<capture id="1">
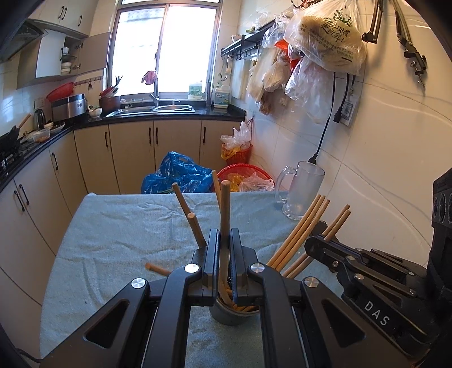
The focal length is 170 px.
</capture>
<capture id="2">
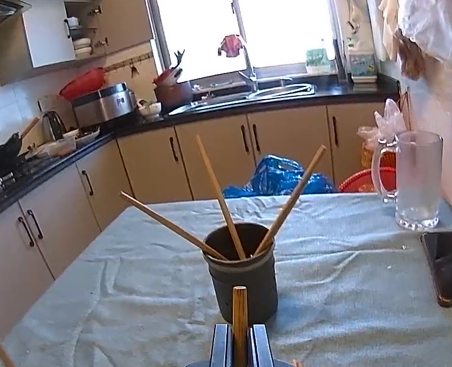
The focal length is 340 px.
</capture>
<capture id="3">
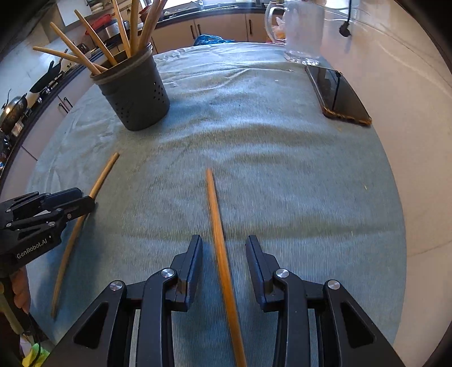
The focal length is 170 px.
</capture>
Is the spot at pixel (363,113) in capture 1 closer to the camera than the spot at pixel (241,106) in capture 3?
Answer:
No.
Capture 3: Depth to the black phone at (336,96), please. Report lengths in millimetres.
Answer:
183 mm.
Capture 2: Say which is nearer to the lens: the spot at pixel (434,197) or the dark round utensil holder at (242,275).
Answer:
The dark round utensil holder at (242,275).
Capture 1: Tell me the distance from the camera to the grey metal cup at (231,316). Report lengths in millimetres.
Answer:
183 mm.
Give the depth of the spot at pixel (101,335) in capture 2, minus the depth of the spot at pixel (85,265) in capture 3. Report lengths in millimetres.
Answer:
273 mm.
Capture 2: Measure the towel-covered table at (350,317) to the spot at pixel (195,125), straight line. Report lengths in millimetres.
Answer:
1389 mm.
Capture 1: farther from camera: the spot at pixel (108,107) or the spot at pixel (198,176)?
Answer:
The spot at pixel (108,107).
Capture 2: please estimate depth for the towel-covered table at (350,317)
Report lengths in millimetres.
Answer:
356 mm.
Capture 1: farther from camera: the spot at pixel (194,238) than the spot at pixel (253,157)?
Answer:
No.
